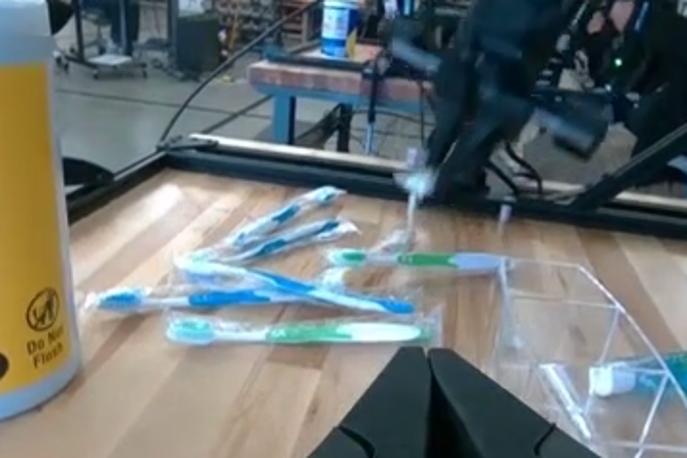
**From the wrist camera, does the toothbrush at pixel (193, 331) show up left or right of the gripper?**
left

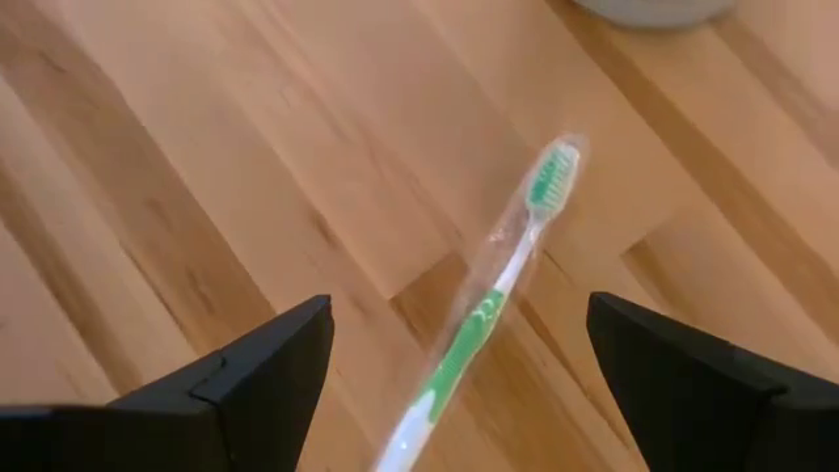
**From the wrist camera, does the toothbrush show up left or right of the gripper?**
right

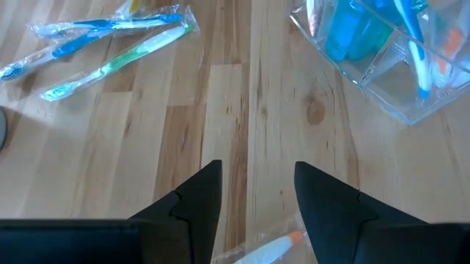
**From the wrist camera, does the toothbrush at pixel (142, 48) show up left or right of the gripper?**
left

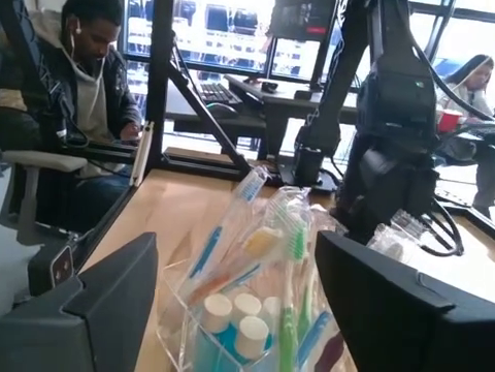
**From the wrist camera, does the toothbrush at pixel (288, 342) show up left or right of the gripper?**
right

